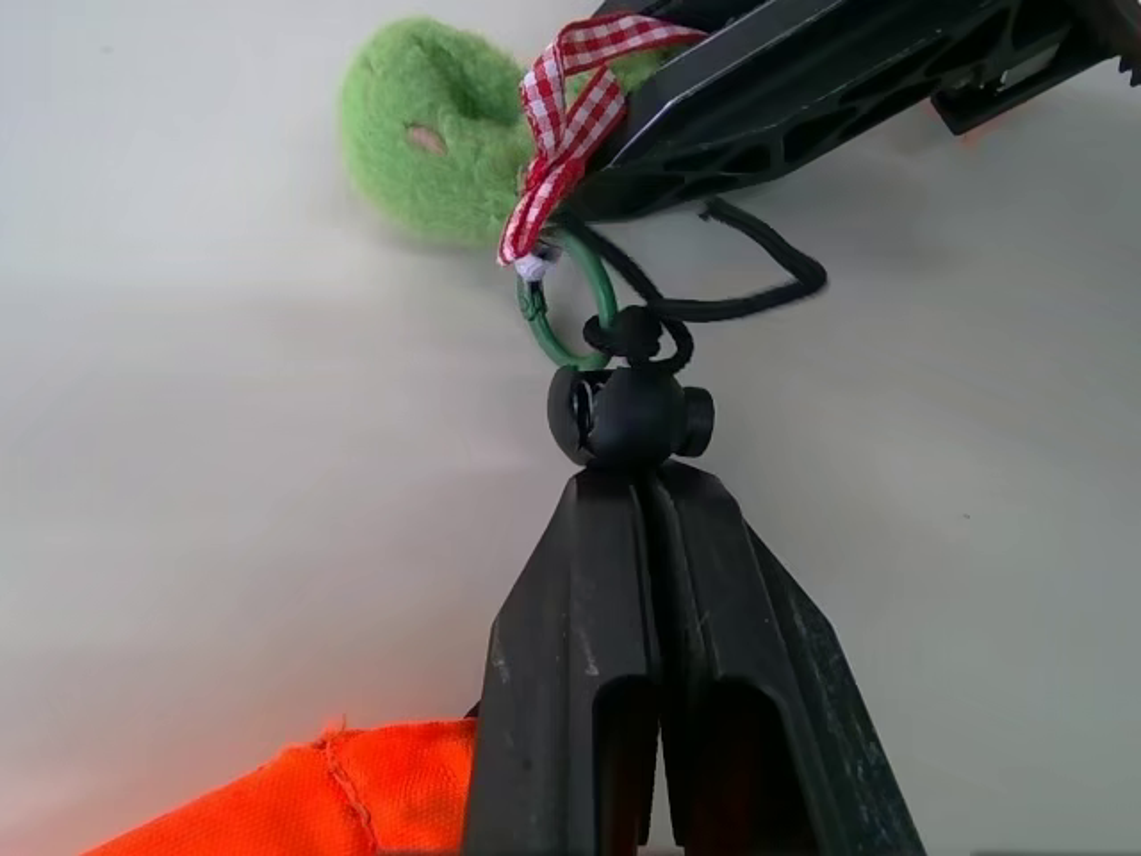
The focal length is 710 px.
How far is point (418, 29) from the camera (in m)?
0.104
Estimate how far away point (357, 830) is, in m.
0.075
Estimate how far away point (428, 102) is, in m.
0.101
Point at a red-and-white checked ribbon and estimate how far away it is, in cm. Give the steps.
Location: (567, 134)
Endpoints: (522, 83), (598, 145)
Apparent size = sqrt((598 - 522)^2 + (145 - 83)^2) = 98 px
Physical size ≈ 1.4 cm
Depth = focal length * physical size / apparent size = 710 * 1.4 / 98 = 10.1 cm
